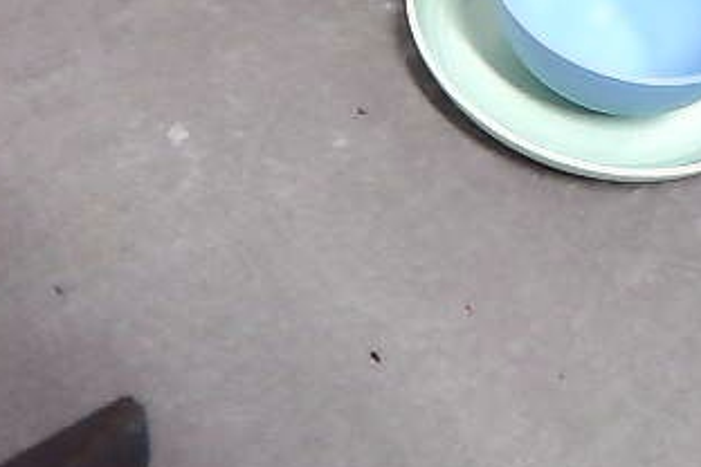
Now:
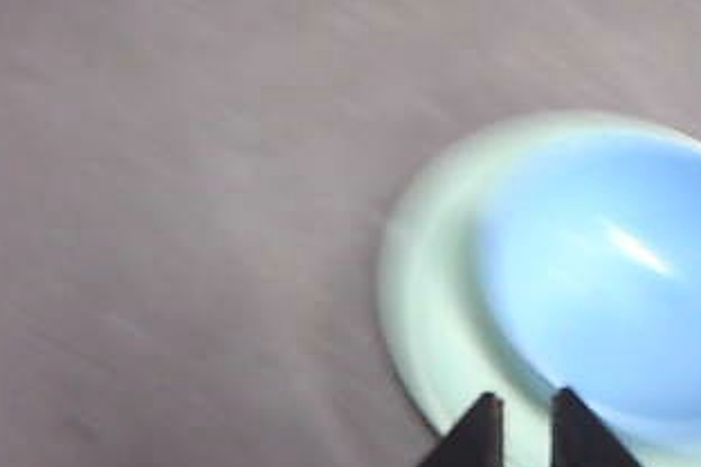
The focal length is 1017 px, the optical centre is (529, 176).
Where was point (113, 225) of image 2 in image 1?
out of view
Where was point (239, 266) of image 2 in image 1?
[26, 198]
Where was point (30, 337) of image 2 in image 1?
out of view
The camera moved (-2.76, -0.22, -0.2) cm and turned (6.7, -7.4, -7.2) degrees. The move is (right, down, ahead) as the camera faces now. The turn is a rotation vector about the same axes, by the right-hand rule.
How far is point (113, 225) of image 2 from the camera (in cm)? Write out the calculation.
Same point in image 1: out of view, so can't triangulate
Depth by eye ≈ 44.7 cm
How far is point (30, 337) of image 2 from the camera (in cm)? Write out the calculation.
Same point in image 1: out of view, so can't triangulate
Depth by eye ≈ 40.8 cm
